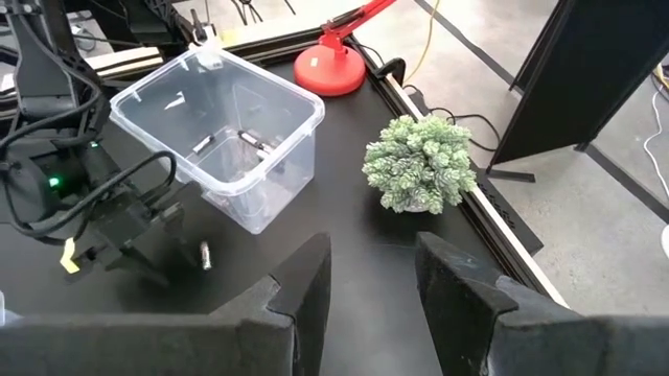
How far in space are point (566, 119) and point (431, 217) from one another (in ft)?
4.42

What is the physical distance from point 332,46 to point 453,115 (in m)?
1.41

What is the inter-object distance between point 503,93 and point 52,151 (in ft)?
7.21

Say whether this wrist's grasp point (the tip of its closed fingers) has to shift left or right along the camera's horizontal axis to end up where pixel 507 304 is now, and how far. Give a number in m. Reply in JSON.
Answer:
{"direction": "right", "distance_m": 0.021}

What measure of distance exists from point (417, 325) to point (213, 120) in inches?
18.45

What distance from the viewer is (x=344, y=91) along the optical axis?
68.6 centimetres

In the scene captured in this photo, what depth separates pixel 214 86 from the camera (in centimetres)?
56.0

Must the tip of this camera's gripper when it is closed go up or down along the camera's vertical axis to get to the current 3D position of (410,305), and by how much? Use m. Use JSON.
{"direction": "down", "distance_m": 0.135}

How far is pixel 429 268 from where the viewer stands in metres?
0.09

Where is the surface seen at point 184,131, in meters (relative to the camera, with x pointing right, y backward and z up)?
(-0.253, -0.558, 0.099)

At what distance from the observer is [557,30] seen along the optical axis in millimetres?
1097

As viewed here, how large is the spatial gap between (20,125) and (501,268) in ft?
2.02

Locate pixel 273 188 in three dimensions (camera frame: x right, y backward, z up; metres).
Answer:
(-0.088, -0.466, 0.003)

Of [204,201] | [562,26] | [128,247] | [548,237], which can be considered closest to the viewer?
[128,247]

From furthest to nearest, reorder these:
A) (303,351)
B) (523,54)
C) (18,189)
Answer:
(523,54) > (18,189) > (303,351)

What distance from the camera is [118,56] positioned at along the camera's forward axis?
0.74 m

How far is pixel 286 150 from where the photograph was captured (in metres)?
0.41

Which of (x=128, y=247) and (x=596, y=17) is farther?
(x=596, y=17)

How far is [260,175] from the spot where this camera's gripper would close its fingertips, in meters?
0.30

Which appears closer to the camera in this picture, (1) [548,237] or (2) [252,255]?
(2) [252,255]

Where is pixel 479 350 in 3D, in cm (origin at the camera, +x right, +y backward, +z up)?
(2.7, -6.5, -3.1)

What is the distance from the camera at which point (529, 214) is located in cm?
150.3

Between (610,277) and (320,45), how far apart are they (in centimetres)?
145.0

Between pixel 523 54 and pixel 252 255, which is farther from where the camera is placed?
pixel 523 54

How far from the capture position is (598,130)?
1.62 meters

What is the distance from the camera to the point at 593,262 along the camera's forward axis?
4.494 feet

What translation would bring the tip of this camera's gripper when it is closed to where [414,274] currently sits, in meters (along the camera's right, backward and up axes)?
(0.098, -0.366, -0.099)
